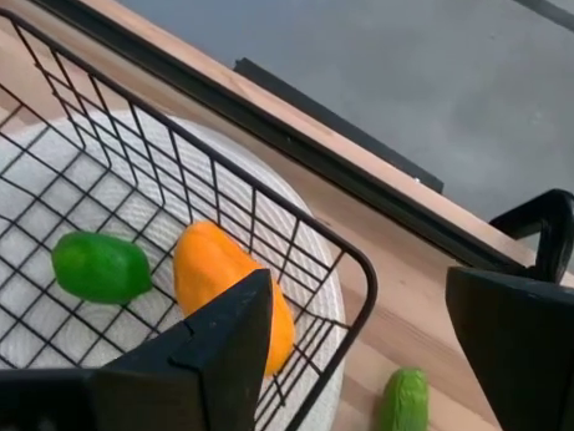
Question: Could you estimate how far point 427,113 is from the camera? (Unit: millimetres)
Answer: about 1297 millimetres

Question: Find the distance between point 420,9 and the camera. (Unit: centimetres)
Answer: about 141.6 centimetres

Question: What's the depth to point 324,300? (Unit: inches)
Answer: about 12.8 inches

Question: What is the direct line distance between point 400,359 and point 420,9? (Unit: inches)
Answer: about 57.3 inches

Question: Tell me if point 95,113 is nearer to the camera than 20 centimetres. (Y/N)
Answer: N

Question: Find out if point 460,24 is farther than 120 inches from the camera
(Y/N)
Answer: N

